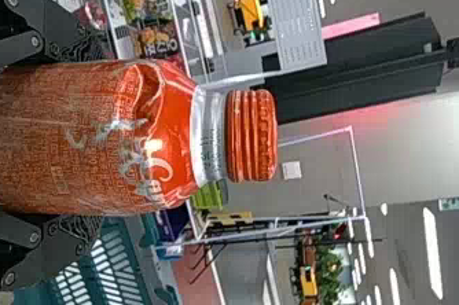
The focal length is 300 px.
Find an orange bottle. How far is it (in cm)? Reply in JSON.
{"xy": [102, 138], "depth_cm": 11.7}
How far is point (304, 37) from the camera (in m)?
1.26
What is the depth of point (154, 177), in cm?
12.0
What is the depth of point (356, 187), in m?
2.05
